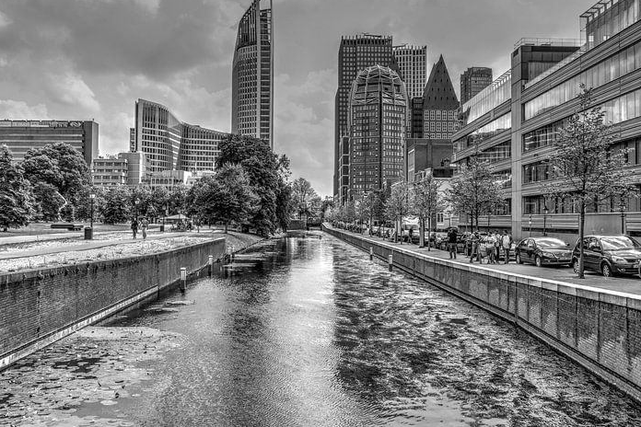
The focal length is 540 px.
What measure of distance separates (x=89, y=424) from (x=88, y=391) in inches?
81.8

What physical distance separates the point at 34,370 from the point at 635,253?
20.6 meters

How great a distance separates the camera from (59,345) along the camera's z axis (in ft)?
54.7

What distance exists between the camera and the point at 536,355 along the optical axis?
15950 millimetres

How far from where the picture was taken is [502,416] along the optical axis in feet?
36.5

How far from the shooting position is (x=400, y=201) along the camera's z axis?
6881cm

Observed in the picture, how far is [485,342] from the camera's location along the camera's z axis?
17.6 m

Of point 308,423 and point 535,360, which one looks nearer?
point 308,423

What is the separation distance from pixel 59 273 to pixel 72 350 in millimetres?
2615

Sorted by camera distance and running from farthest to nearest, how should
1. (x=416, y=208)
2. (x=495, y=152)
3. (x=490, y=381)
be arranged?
(x=495, y=152) → (x=416, y=208) → (x=490, y=381)

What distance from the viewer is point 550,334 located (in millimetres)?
16856

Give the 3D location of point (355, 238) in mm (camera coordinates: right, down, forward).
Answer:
(5081, 3608, 77275)

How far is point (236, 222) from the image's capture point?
72637 mm

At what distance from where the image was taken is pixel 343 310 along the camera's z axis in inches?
926

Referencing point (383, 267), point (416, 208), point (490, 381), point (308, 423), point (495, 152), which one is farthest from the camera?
point (495, 152)

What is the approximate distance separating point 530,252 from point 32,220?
5809 centimetres

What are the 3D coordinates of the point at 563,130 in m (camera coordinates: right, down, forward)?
(9.97, -3.42, 21.95)

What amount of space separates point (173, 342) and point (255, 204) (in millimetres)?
59566

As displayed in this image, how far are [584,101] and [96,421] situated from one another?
21169 millimetres

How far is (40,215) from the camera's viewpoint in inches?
2536

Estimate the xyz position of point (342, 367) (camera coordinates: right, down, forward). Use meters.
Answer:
(0.59, 4.15, 14.63)

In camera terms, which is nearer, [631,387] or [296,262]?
[631,387]
